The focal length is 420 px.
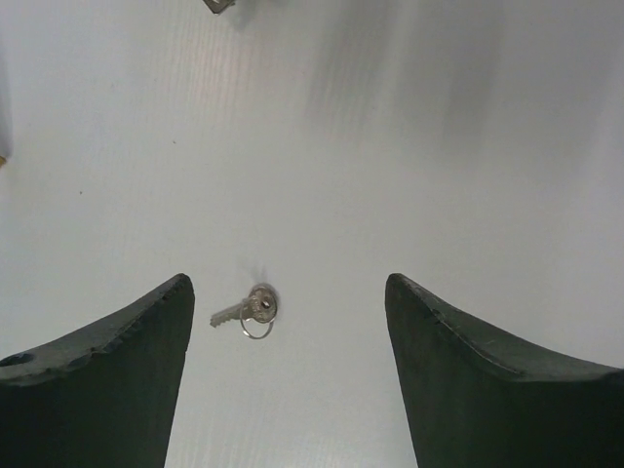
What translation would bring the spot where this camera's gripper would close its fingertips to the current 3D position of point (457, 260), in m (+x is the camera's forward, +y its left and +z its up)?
(0.054, -0.078, 0.005)

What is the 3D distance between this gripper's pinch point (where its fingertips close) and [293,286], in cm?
7.7

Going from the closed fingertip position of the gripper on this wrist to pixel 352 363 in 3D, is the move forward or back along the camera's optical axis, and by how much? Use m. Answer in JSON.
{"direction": "forward", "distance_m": 0.070}

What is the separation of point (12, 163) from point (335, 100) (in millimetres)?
227

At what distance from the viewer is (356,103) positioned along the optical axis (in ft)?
0.697

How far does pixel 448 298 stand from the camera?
205 mm

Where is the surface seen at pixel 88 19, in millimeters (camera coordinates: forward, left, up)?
(254, 140, 134)

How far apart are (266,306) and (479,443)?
0.163m

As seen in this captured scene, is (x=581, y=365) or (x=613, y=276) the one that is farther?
(x=613, y=276)

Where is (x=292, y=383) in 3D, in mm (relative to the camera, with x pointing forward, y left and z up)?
(228, 11, -82)

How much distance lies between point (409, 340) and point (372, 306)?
9.6 cm

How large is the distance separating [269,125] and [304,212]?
5.1cm

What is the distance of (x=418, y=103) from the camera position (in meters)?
0.204

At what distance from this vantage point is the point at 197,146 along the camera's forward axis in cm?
23.7

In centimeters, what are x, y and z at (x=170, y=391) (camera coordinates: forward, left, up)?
(11.9, 4.1, -4.5)

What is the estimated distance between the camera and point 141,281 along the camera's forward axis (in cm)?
25.1

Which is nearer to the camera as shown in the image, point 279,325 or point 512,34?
point 512,34

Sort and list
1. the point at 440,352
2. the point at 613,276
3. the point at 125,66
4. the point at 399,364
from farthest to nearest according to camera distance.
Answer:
the point at 125,66 → the point at 613,276 → the point at 399,364 → the point at 440,352

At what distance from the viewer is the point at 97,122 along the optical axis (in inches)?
10.04

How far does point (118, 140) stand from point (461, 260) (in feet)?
0.682

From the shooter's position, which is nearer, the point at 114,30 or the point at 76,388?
the point at 76,388

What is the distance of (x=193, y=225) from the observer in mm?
240

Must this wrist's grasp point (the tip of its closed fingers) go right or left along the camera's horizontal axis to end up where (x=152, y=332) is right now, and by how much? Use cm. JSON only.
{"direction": "left", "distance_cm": 3.2}

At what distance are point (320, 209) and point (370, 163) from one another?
0.035 meters

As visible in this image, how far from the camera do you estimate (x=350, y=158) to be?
214 mm

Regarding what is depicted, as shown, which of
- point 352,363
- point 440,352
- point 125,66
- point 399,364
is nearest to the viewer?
point 440,352

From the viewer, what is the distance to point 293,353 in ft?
0.745
